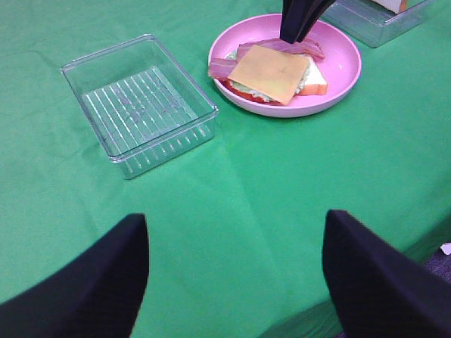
> is the gripper right of the yellow cheese square
Options: No | Yes
No
> find the forward offset of the yellow cheese square from the fingertips along the tool axis
Options: 22.3 cm | 39.4 cm
39.4 cm
